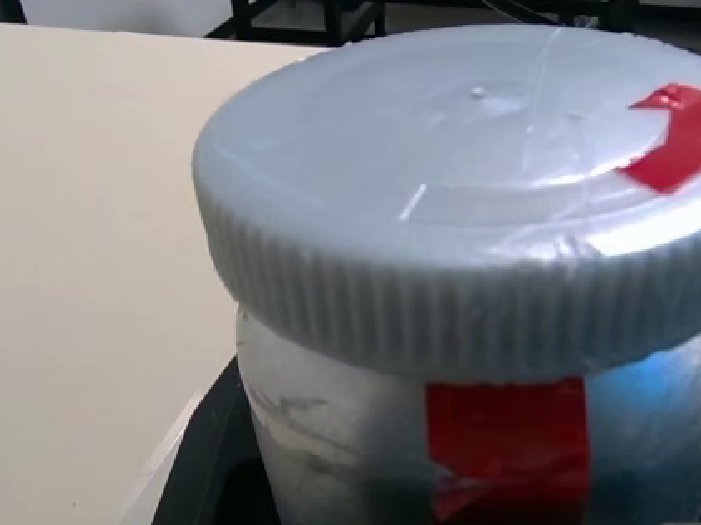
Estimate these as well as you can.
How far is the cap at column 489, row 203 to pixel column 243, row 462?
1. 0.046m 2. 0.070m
1
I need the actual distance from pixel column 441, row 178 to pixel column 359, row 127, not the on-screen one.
0.014m
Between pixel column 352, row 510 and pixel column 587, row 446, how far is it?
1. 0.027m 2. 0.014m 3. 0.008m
1
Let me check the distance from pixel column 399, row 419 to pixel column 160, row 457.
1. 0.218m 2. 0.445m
1
